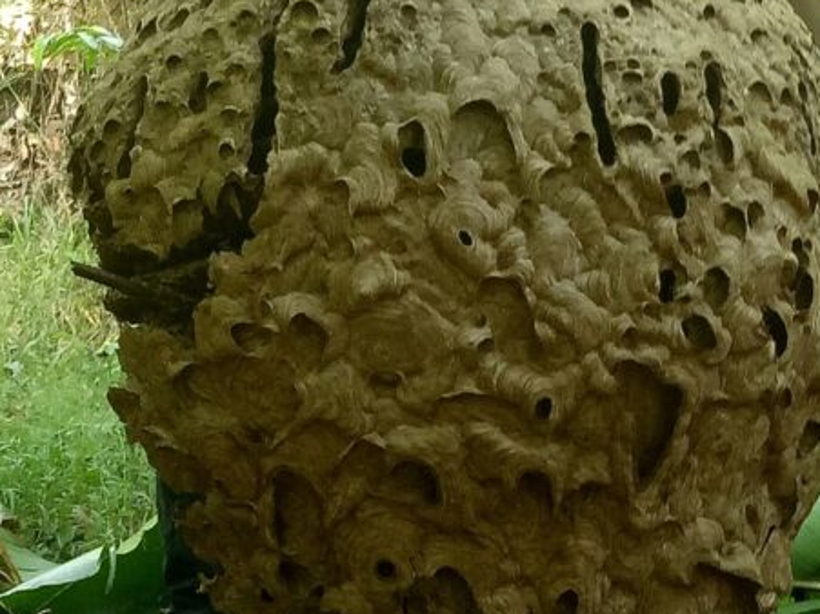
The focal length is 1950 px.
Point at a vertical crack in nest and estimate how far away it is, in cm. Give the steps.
Pixel: (597, 93)
Edges: (586, 20), (608, 164)
Span in pixels = sqrt((608 - 586)**2 + (164 - 20)**2) = 146 px
Physical span ~ 14.8 cm
Depth = focal length * physical span / span in pixels = 1950 * 14.8 / 146 = 197.7 cm
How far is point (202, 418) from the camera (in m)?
1.989
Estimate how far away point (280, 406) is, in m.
1.951
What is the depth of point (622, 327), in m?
1.926
